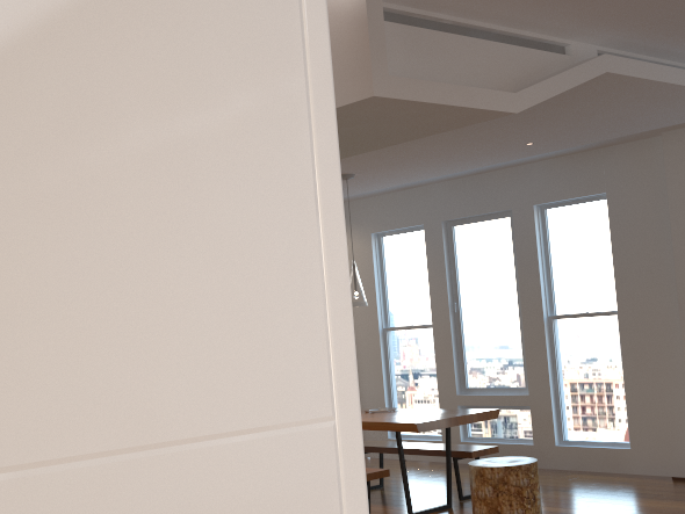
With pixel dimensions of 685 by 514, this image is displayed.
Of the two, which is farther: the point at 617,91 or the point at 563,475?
the point at 563,475

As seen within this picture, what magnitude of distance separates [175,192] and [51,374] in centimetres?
17

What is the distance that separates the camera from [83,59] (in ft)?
2.43

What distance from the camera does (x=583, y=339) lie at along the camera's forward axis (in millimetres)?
8956

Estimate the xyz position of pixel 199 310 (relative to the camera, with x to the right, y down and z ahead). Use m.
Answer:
(-0.11, 0.04, 0.79)

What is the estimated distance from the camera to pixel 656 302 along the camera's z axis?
27.4 feet

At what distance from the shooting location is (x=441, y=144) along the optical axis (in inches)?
265

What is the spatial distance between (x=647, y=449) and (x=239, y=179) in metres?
8.19

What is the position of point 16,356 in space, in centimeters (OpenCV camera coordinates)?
(-22, 7, 68)

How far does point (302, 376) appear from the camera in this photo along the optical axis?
33.5 inches

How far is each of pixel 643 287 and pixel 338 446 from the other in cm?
795

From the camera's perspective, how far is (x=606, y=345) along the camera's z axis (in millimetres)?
8794

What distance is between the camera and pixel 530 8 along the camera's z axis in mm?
4519

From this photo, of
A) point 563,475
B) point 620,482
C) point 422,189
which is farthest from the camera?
point 422,189

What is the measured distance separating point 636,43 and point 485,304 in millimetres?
4694

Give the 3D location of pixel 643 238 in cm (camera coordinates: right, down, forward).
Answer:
(243, -15, 844)

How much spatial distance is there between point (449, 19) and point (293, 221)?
3.81 m

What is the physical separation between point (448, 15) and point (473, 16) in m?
0.13

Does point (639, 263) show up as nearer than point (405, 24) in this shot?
No

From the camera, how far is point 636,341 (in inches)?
334

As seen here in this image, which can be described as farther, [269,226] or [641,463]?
[641,463]

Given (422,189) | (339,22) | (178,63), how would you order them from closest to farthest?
(178,63), (339,22), (422,189)

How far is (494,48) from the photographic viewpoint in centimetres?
469
